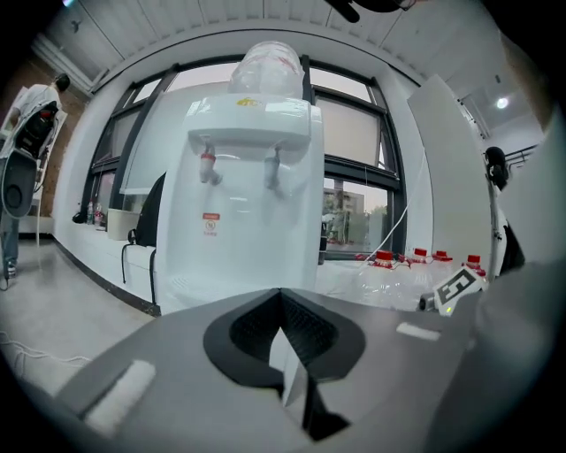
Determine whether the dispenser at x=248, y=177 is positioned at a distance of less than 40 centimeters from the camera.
yep

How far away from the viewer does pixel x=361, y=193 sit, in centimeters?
around 104.5 centimeters

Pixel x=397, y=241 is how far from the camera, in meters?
around 0.972 meters

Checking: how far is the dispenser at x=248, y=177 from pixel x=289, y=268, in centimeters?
around 18.7 centimeters

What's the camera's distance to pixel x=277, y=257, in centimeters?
around 23.8 centimeters

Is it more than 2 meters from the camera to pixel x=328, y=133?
nope

